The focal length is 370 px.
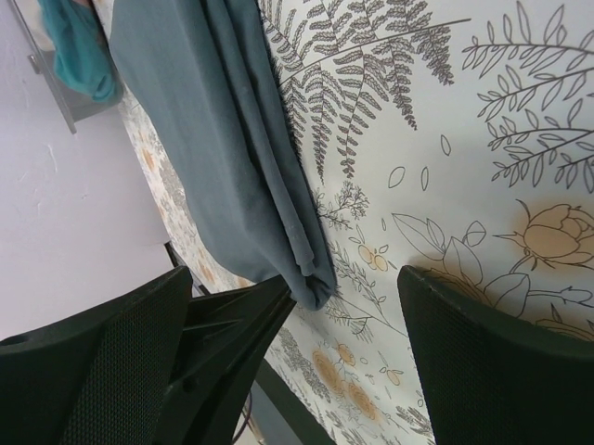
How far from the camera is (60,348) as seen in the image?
0.069 m

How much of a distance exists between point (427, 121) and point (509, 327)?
0.210 ft

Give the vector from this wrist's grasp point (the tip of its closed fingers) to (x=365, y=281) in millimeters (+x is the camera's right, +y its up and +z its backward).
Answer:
(35, -8, -34)

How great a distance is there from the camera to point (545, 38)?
0.258 feet

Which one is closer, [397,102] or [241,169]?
[397,102]

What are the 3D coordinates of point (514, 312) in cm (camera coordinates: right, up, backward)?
(6.9, -2.7, -11.4)

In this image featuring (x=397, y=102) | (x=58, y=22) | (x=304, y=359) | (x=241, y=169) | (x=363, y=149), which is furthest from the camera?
(x=58, y=22)

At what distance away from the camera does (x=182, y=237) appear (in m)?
0.655

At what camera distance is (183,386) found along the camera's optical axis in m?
0.186

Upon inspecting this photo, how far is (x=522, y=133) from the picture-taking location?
3.56 inches

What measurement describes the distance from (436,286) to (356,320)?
98 mm

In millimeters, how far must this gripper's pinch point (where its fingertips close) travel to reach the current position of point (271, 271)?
93

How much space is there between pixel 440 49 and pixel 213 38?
0.105m

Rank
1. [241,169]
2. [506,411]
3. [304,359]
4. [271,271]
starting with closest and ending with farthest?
[506,411] < [241,169] < [271,271] < [304,359]

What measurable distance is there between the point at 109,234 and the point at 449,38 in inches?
33.73

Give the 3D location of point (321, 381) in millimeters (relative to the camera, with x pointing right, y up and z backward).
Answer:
(21, -131, -308)

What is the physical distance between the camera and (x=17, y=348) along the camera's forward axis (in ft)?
0.217

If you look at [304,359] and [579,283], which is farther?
[304,359]

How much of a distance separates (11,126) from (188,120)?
670 millimetres

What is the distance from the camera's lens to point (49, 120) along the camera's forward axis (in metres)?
0.704

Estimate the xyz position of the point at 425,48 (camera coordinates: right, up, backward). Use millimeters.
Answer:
(37, 51, -103)

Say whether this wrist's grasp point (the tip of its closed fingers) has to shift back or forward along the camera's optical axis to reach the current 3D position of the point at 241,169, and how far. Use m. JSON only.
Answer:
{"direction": "forward", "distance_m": 0.027}

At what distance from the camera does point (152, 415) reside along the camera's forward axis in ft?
0.359

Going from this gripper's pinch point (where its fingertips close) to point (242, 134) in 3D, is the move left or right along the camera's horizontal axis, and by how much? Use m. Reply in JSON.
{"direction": "left", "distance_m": 0.025}

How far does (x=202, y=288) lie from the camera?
70.2cm

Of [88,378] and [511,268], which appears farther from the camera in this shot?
[511,268]

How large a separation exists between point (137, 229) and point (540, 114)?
2.860ft
